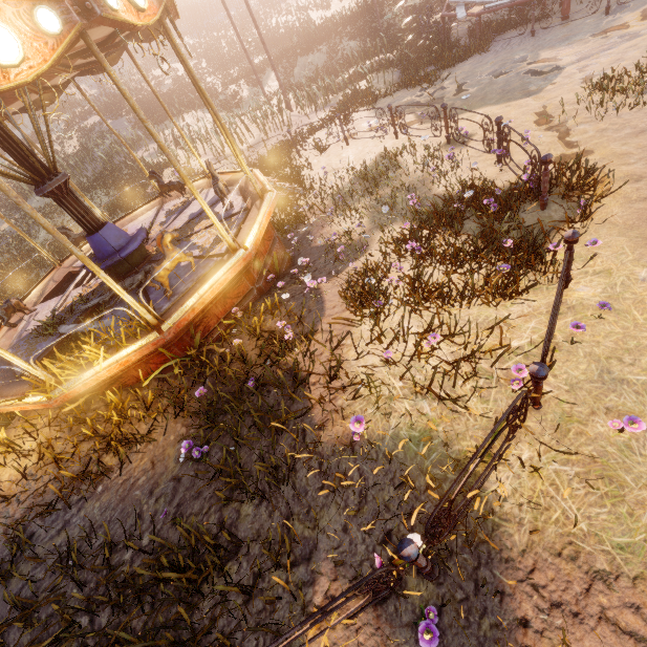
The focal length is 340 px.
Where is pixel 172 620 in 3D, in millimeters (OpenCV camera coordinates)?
(-1496, 2939, 3337)

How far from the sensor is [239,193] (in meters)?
8.54

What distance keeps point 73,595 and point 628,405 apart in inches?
243

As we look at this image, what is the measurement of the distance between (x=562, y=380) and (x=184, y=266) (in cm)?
669

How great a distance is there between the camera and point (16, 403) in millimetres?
5716

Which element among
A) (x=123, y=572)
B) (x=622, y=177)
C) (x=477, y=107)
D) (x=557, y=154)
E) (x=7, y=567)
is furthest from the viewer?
(x=477, y=107)

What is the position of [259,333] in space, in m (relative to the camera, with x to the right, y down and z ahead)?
(-1.13, 0.19, 5.93)

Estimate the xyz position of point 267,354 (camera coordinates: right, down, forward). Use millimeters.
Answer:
(-880, 499, 5308)

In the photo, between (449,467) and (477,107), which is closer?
(449,467)

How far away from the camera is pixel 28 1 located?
3.47 meters

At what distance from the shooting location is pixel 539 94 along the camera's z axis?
8.65 meters

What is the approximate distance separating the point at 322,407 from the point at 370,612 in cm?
204

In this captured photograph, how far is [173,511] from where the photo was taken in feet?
14.4

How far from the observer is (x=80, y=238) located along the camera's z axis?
964cm

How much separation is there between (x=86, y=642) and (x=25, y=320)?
289 inches

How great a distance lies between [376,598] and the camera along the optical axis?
10.3 ft

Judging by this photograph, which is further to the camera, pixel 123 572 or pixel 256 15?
pixel 256 15

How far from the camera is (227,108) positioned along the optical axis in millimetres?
22312

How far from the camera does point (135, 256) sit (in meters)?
7.88

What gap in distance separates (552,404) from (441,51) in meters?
15.3

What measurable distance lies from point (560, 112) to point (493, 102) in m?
2.31

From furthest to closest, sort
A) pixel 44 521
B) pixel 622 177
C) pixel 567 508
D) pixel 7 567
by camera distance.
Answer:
pixel 622 177
pixel 44 521
pixel 7 567
pixel 567 508

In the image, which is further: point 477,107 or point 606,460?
point 477,107
